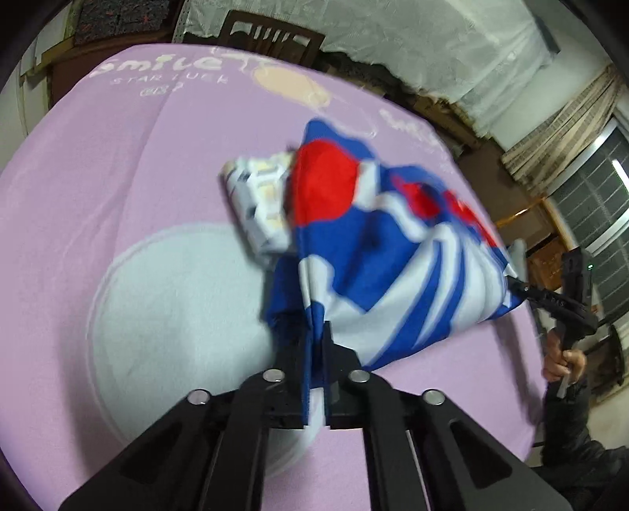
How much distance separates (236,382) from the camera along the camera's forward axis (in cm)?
12.3

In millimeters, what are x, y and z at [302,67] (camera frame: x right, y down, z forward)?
(-46, -725, 652)

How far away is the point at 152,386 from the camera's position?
0.324 feet

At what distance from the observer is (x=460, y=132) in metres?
1.15

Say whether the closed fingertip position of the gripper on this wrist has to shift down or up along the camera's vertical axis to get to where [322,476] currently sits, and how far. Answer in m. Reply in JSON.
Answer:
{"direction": "down", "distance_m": 0.094}

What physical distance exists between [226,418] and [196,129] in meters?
0.25

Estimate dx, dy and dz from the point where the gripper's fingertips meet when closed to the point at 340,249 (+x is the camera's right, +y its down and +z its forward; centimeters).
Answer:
(1.6, -4.7, 1.9)

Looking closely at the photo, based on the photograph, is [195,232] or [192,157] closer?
[195,232]

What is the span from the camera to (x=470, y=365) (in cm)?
21.4

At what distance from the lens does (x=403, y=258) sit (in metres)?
0.15

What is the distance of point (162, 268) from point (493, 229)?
26.08 inches

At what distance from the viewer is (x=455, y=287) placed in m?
0.15

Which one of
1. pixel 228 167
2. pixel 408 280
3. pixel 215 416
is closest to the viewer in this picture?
pixel 215 416

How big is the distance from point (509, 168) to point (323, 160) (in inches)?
63.05

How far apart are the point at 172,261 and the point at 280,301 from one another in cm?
7.3

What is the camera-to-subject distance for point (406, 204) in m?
0.18

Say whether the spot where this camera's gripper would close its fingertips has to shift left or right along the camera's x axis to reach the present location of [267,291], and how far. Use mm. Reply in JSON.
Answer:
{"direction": "left", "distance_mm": 31}

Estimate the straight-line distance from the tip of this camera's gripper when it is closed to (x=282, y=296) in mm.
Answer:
26

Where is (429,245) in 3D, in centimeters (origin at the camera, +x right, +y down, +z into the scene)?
(7.9, -1.6, 15.6)

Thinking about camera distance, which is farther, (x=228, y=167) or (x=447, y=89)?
(x=447, y=89)

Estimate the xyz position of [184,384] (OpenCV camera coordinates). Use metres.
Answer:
(-0.072, 0.064, 0.109)

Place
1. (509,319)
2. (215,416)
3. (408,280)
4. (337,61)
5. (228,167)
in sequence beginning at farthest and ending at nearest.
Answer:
(337,61) → (509,319) → (228,167) → (408,280) → (215,416)

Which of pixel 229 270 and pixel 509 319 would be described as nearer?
pixel 229 270

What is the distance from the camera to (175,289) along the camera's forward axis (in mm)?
128

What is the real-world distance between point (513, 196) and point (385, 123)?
4.203 feet

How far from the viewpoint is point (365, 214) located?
17.6 centimetres

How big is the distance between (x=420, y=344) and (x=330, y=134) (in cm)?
21.2
